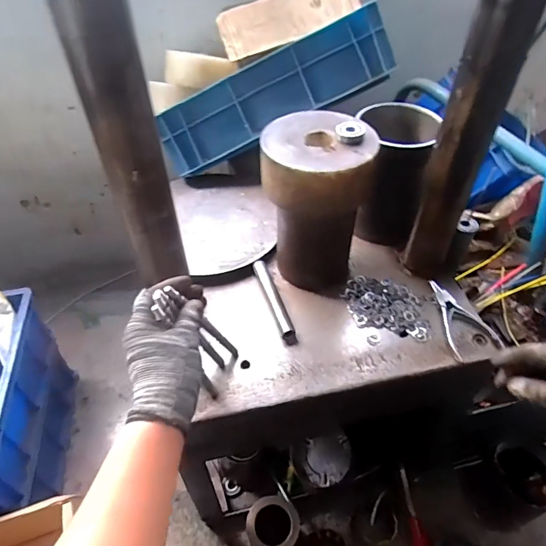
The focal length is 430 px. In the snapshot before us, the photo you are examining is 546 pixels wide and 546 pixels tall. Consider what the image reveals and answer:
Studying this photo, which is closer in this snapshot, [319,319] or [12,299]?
[319,319]

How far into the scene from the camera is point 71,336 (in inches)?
44.72

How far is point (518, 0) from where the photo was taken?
0.411 m

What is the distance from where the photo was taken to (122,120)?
412 mm

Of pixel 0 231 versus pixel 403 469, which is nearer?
pixel 403 469

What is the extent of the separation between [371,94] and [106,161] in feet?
3.391

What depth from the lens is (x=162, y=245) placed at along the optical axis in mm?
522

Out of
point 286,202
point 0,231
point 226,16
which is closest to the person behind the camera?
point 286,202

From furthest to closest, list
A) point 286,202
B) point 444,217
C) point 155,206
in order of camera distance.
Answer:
point 444,217
point 286,202
point 155,206

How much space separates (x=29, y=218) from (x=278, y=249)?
80.3 cm

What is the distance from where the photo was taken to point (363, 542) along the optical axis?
2.586 ft

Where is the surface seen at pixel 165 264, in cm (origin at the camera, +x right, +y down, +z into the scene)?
(-13.5, -1.1, 54.0)

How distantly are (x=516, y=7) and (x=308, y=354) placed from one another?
444 mm

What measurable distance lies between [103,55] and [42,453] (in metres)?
0.771

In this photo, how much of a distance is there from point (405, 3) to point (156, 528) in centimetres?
127.8

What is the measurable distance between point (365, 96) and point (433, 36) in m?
0.227

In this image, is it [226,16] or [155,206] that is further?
[226,16]

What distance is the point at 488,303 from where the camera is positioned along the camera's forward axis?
71.8cm

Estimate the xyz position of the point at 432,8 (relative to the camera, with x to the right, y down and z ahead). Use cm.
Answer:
(39.7, -65.8, 106.5)

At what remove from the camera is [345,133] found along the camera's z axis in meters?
0.538

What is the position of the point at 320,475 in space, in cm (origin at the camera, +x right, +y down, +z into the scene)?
(9.5, 40.8, 86.1)

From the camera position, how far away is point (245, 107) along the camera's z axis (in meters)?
0.752

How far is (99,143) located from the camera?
43.0cm
